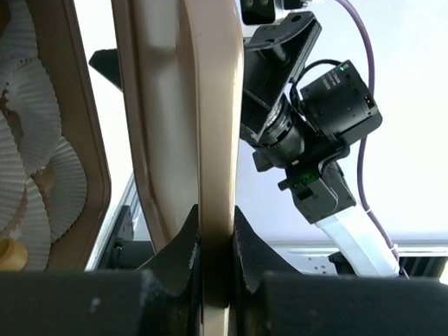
point [59, 43]/point [148, 205] farther from lens: Point [148, 205].
the box at [88, 134] distance to camera: 272 millimeters.
more remote of point [398, 196] and point [76, 108]: Point [398, 196].
the box at [88, 134] ↔ point [10, 16] distance: 95 millimeters.
point [247, 170] rearward offset from point [10, 16]: 568 millimeters.
true distance point [247, 170] to point [148, 205]: 521 millimeters.
direct distance point [398, 196]–point [76, 108]: 778 millimeters.
estimated depth of point [270, 313]: 33 millimeters.
